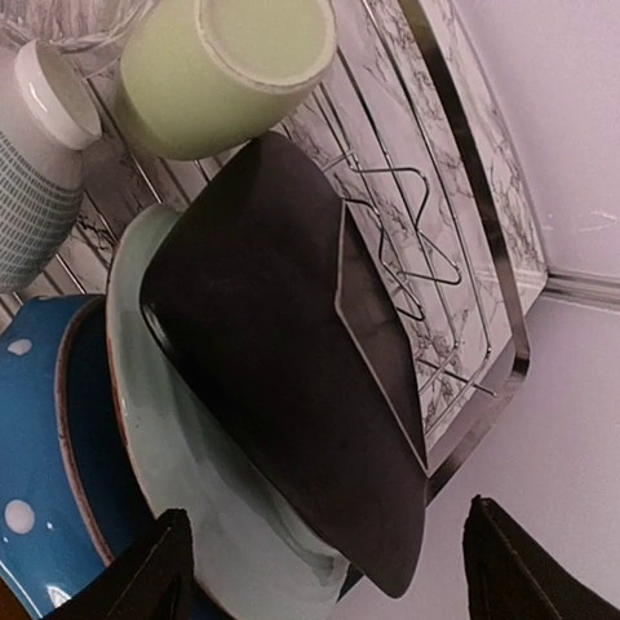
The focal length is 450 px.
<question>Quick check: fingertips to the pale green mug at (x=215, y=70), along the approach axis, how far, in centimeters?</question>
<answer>approx. 9 cm</answer>
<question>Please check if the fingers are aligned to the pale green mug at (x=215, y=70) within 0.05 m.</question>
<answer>no</answer>
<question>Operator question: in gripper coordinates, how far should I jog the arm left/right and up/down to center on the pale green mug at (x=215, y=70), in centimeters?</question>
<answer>4 cm to the left / 10 cm up</answer>
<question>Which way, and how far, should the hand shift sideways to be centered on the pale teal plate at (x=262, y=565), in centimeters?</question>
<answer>2 cm to the left</answer>
